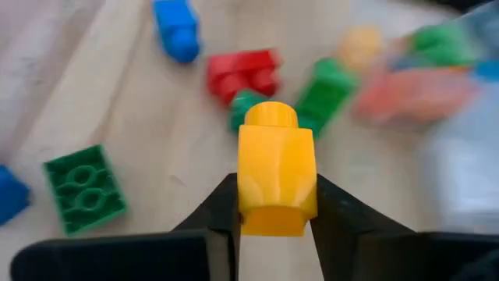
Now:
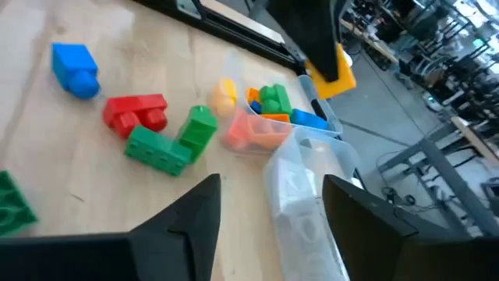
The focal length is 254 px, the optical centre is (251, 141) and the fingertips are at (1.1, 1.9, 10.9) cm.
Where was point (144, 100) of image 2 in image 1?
[250, 57]
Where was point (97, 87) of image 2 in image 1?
[198, 46]
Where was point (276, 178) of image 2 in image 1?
[444, 171]
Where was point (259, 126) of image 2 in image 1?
[412, 90]
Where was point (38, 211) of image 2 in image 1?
[131, 195]
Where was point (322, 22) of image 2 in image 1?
out of view
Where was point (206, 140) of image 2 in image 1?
[334, 107]
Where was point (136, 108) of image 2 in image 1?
[241, 69]
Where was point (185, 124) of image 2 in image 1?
[308, 85]
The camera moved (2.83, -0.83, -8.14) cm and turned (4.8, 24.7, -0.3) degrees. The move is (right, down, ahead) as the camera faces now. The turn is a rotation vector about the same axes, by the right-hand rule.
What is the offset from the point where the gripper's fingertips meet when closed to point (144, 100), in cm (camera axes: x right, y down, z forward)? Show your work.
In image 1: (250, 57)
Lens distortion: small
With the camera's turn undone = (250, 57) rotated by (-4.8, -24.7, 0.3) degrees = (135, 73)
Shift in y = 73 - 100 = -27 px
Pixels from centre = 73 - 141 = -68 px
Depth = (focal length · move down - pixels from centre · move ahead) / shift = (254 · (-0.83) - (-68) · (-8.14)) / (-27) = (-210.82 - 553.52) / (-27) = -764.34 / (-27) = 28.3 cm
Right of the camera ≈ -12.0 cm
Down from the camera ≈ -4.7 cm
Offset = (right, down, depth) - fingertips = (-12.0, -4.7, 28.3) - (1.1, 1.9, 10.9) = (-13.1, -6.6, 17.4) cm
Between the fingers? no
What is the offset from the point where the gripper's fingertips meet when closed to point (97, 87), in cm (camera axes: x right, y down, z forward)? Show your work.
In image 1: (198, 46)
Lens distortion: small
With the camera's turn undone = (198, 46) rotated by (-4.8, -24.7, 0.3) degrees = (68, 52)
Shift in y = 52 - 87 = -35 px
Pixels from centre = 52 - 141 = -89 px
Depth = (focal length · move down - pixels from centre · move ahead) / shift = (254 · (-0.83) - (-89) · (-8.14)) / (-35) = (-210.82 - 724.46) / (-35) = -935.28 / (-35) = 26.7 cm
Right of the camera ≈ -16.3 cm
Down from the camera ≈ -5.8 cm
Offset = (right, down, depth) - fingertips = (-16.3, -5.8, 26.7) - (1.1, 1.9, 10.9) = (-17.4, -7.7, 15.8) cm
Between the fingers? no
